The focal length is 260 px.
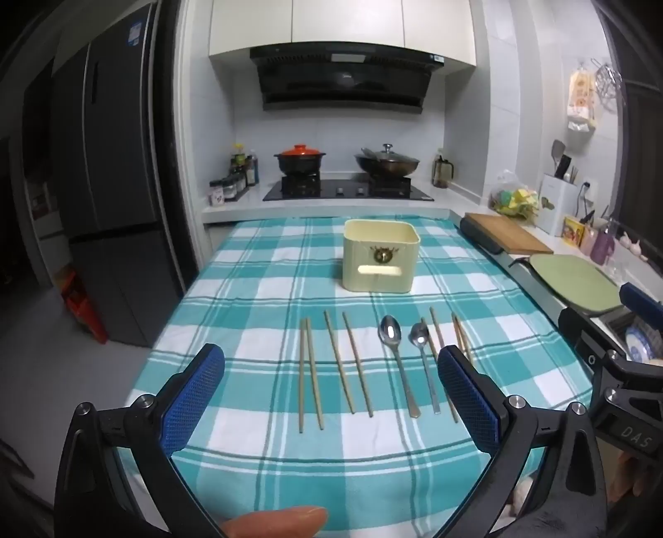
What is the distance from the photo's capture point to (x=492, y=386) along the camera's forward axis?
70 mm

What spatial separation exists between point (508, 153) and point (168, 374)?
4.766ft

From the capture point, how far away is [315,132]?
51.36 inches

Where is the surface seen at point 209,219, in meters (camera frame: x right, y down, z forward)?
(-0.488, -0.223, 0.947)

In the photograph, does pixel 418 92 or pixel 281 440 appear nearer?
pixel 281 440

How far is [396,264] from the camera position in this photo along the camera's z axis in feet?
1.718

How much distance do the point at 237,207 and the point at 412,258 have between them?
29.48 inches

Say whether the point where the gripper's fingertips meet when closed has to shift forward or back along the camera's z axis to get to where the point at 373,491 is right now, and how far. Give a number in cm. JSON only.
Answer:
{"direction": "forward", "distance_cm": 8.1}

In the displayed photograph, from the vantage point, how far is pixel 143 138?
69.6cm

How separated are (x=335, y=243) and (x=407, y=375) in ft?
1.637

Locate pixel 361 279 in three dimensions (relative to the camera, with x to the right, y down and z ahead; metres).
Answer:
(0.069, 0.013, 0.551)

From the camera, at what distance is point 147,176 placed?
2.544ft

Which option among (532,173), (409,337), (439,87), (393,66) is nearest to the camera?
(409,337)

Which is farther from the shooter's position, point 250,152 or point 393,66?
point 250,152

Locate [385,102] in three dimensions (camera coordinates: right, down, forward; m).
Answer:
(0.303, -0.924, 1.134)

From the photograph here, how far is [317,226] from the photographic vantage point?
0.899 meters

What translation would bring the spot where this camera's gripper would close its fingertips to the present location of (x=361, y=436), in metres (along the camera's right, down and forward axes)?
(0.042, 0.175, 0.150)

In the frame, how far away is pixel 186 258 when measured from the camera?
963 millimetres

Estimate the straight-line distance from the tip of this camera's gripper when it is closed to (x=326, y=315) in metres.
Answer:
0.369

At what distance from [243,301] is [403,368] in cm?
35.7

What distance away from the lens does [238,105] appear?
1181 mm

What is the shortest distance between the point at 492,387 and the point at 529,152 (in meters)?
1.284

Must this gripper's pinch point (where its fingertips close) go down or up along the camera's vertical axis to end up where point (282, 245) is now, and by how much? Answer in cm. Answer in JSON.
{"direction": "up", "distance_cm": 12.3}

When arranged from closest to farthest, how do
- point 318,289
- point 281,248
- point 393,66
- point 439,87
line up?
point 318,289, point 281,248, point 393,66, point 439,87

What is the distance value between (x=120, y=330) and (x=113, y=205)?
33.40 inches

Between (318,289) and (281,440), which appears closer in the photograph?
(281,440)

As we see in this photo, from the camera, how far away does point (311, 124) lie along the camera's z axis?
1280mm
